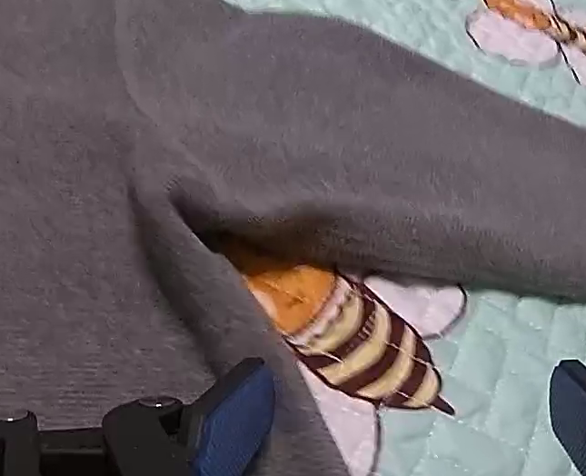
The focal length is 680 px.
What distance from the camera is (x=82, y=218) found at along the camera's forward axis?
19.4cm

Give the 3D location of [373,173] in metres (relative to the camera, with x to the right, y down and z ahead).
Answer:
(0.030, -0.024, 0.249)

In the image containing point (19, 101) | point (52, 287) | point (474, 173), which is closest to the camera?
point (52, 287)

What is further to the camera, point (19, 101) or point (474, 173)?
point (474, 173)

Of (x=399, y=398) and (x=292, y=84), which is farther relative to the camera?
(x=292, y=84)

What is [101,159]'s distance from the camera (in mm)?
210

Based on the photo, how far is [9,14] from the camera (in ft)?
0.849

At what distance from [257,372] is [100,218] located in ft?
0.284

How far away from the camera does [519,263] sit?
0.237 m

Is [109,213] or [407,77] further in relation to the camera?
[407,77]

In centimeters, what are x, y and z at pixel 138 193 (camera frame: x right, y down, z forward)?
(-4.6, -1.3, 19.9)

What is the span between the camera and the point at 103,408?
0.164m

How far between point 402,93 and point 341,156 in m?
0.067

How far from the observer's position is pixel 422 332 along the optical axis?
0.707ft

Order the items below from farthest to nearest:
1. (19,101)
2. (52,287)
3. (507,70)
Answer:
(507,70)
(19,101)
(52,287)

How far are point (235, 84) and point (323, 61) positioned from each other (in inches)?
1.93

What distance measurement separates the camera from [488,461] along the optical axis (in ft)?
0.609

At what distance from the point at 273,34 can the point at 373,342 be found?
0.162 meters

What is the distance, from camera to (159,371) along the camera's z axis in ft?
0.575

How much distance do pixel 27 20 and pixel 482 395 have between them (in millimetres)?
229

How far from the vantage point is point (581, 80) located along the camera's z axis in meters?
0.390

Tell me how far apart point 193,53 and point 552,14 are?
315 millimetres

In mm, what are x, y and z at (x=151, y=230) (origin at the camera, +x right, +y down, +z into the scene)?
(-41, -2, 194)
